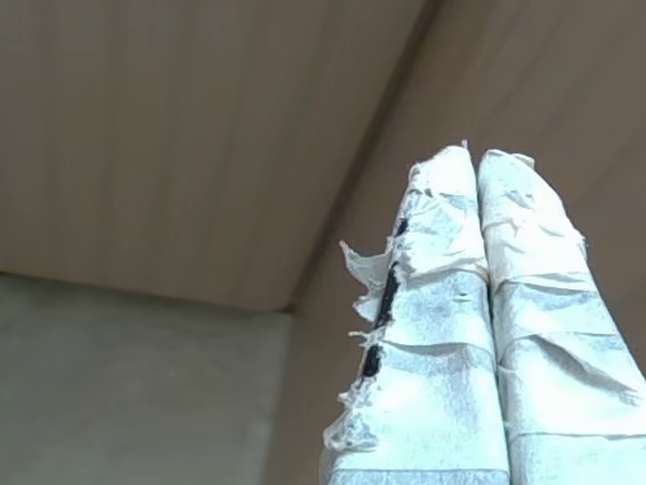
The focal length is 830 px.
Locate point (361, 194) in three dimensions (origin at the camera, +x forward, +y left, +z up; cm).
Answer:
(72.7, -3.6, 4.2)

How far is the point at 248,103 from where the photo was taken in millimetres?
632

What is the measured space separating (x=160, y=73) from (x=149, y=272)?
0.992ft

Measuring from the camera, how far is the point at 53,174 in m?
0.737

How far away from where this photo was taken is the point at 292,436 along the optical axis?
0.812 metres

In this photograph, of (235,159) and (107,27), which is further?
(235,159)

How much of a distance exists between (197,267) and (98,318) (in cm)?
15.2

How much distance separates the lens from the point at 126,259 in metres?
0.850

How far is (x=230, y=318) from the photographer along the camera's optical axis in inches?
37.97

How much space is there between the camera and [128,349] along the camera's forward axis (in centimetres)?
91.8

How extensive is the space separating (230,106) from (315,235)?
0.187 m

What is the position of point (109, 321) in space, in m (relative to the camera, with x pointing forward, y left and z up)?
(0.929, 0.229, -0.086)

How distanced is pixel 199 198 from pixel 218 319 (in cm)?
24.8

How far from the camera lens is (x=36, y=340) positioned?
2.952 feet

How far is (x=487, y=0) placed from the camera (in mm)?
464

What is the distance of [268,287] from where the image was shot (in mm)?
876

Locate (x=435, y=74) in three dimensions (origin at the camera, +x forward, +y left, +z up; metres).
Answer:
(0.538, -0.076, 0.111)

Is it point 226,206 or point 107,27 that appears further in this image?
point 226,206

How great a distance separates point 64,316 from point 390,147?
0.459 metres

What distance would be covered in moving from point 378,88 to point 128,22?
179 mm
